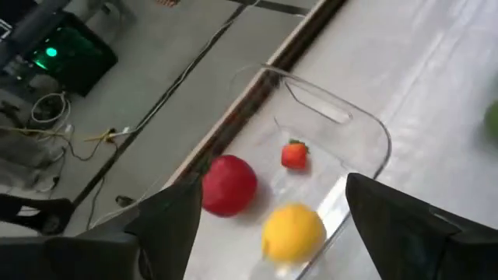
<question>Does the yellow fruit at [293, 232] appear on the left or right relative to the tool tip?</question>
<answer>Right</answer>
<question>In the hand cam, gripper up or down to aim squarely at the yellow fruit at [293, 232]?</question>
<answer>Down</answer>
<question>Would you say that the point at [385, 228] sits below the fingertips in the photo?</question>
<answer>Yes</answer>
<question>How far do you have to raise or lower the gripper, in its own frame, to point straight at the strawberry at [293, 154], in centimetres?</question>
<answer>Down 6.3 cm</answer>
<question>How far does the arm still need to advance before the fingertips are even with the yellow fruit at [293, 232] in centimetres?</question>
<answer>10.7 cm</answer>
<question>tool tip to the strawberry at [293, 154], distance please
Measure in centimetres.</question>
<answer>20.2 cm</answer>
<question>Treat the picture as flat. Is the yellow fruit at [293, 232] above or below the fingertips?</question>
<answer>Below</answer>
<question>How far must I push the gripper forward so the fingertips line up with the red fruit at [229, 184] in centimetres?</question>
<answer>15.7 cm</answer>
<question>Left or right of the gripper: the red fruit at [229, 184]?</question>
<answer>Left</answer>
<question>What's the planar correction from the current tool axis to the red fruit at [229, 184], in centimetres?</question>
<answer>Left 3.5 cm, then down 8.8 cm</answer>
